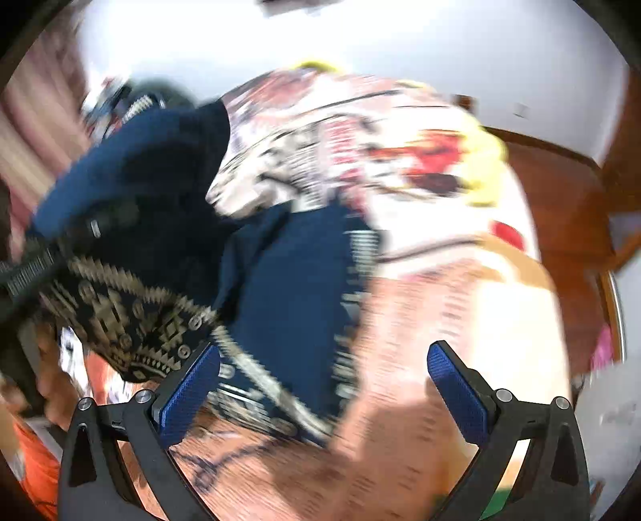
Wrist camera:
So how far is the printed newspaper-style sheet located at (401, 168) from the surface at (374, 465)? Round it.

approximately 35 centimetres

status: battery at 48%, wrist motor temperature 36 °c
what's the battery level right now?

48%

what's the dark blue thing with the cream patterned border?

it's a piece of clothing or fabric, all bunched up.

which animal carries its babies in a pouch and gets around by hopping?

a kangaroo does that.

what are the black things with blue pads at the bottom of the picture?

those are the gripper's jaws.

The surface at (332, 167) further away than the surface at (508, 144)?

nope

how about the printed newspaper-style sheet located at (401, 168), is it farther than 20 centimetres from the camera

yep

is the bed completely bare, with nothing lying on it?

no, there's dark patterned clothing on it.

